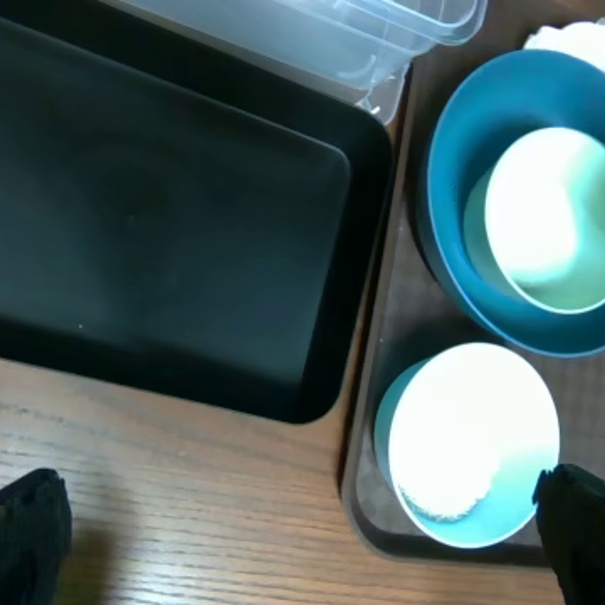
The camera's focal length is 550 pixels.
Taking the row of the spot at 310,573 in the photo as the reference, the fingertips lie above it.
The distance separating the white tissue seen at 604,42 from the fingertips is 424mm.
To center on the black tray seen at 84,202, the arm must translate left.
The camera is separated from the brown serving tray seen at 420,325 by 366mm.
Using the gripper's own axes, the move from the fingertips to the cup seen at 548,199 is 178mm to the right, 33mm down and 313mm forward.
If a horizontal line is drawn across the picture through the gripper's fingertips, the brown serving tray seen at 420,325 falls above it.
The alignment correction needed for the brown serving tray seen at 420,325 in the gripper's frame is 81mm to the right and 103mm down.
